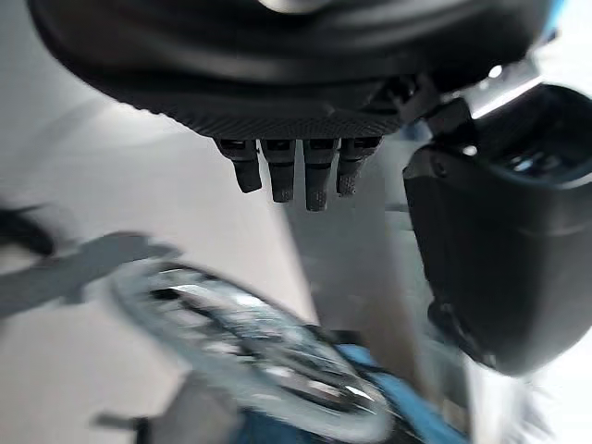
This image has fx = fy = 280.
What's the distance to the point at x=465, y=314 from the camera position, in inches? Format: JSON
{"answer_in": 3.6}
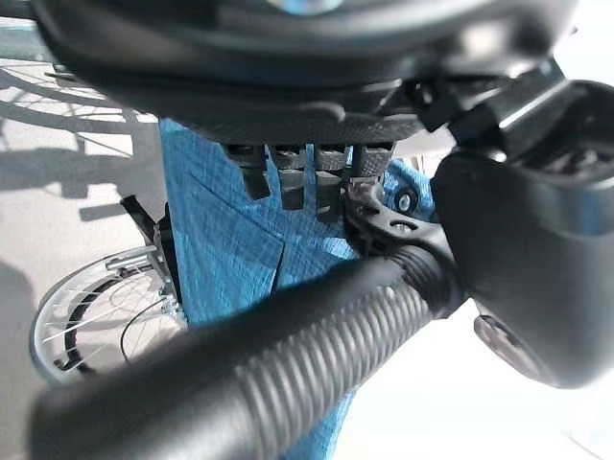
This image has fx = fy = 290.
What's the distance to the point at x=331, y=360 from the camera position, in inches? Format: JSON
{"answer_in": 2.5}
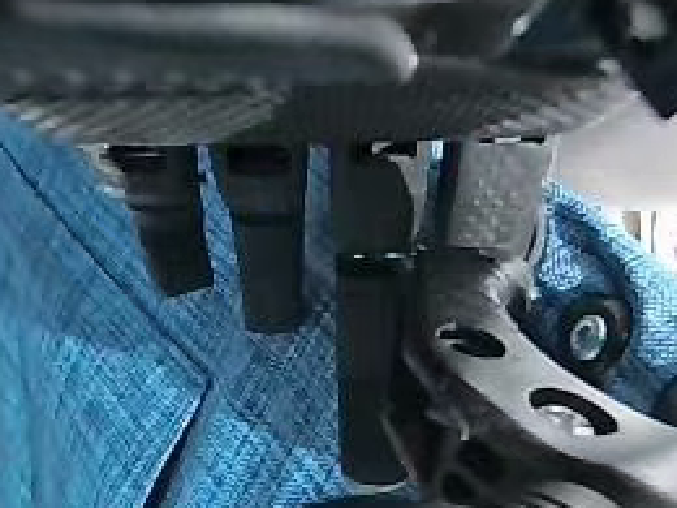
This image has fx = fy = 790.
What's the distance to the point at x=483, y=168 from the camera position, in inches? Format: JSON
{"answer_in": 4.6}
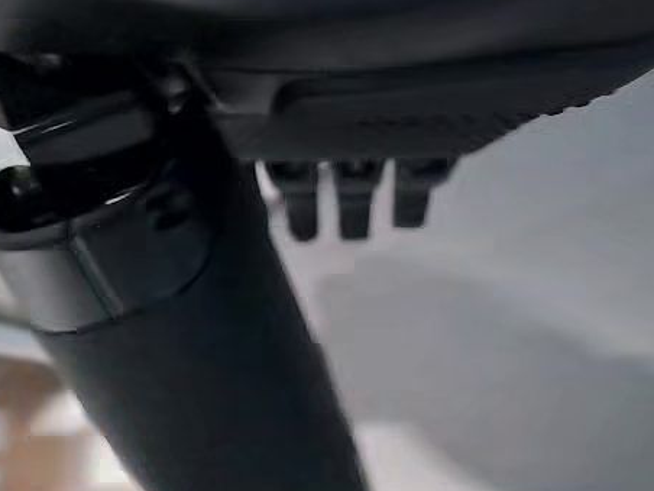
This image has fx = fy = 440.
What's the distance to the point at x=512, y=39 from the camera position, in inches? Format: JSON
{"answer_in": 2.3}
